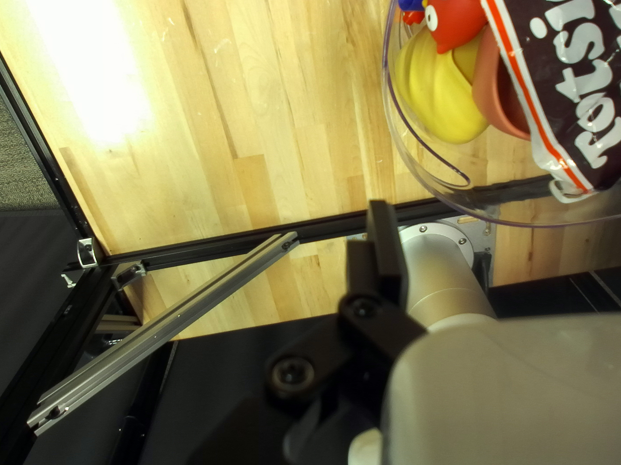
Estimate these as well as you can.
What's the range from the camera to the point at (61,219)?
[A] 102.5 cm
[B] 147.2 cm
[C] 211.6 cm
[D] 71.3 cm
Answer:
[B] 147.2 cm
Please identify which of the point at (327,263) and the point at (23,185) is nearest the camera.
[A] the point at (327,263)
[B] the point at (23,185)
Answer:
[A] the point at (327,263)
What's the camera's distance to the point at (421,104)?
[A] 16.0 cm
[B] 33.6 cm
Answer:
[B] 33.6 cm
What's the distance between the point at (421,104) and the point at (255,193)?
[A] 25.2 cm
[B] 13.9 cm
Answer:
[A] 25.2 cm
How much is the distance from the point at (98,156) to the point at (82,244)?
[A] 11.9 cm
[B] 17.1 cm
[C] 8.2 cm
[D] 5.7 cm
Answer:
[A] 11.9 cm
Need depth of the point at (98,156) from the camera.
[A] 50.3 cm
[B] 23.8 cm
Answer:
[A] 50.3 cm
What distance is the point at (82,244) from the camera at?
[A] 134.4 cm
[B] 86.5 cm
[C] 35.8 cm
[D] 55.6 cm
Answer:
[D] 55.6 cm
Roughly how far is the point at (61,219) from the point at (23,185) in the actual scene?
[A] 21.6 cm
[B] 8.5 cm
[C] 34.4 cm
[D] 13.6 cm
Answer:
[A] 21.6 cm
